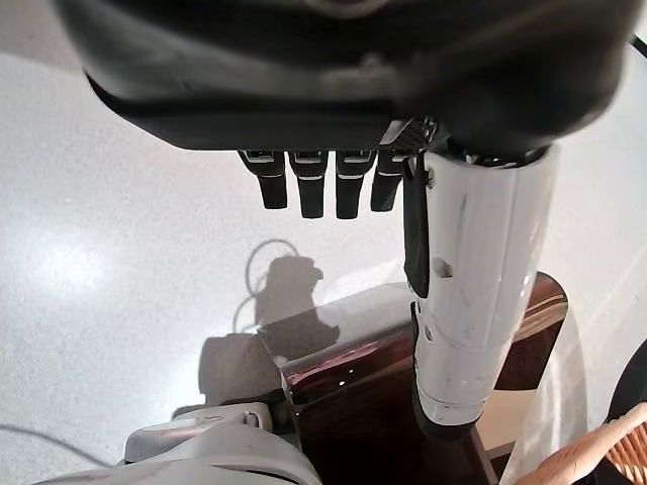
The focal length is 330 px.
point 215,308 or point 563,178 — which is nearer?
point 215,308

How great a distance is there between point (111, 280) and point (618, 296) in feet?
3.35

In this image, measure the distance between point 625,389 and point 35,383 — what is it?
0.79 metres

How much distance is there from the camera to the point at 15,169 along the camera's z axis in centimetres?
55.4

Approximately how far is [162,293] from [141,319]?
5.0 centimetres

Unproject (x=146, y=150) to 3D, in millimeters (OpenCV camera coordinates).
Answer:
(-347, -163, 613)

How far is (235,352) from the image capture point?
544 mm

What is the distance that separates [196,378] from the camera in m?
0.52

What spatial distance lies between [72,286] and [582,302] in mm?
976

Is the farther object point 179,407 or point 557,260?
point 557,260

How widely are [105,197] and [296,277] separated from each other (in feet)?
1.18

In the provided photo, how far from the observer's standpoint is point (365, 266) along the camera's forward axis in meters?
0.64

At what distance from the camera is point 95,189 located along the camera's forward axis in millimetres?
572

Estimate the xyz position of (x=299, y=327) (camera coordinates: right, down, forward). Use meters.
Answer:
(-0.057, 0.160, 0.578)

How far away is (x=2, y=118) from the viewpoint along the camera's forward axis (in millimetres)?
575

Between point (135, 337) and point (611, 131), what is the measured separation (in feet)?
4.04

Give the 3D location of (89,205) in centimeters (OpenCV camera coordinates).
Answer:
(-41.5, -5.4, 56.2)

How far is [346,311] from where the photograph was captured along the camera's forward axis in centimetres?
60.2

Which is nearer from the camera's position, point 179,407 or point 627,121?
point 179,407

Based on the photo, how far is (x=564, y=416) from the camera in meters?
0.62

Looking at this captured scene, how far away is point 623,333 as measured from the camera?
2.310 ft
